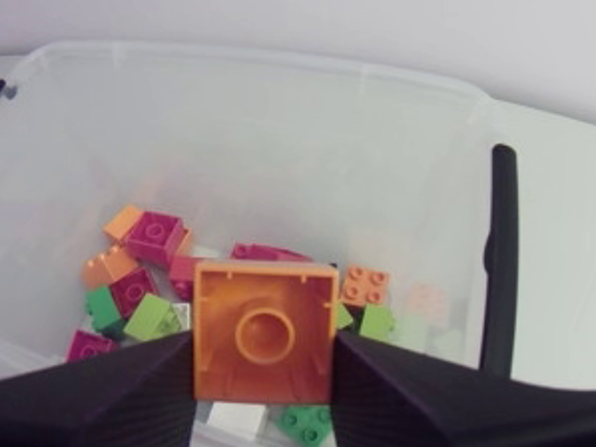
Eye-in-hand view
To grasp the orange brick, the gripper must open about 0.033 m.
In camera coordinates, the orange brick has a depth of 0.102 m.
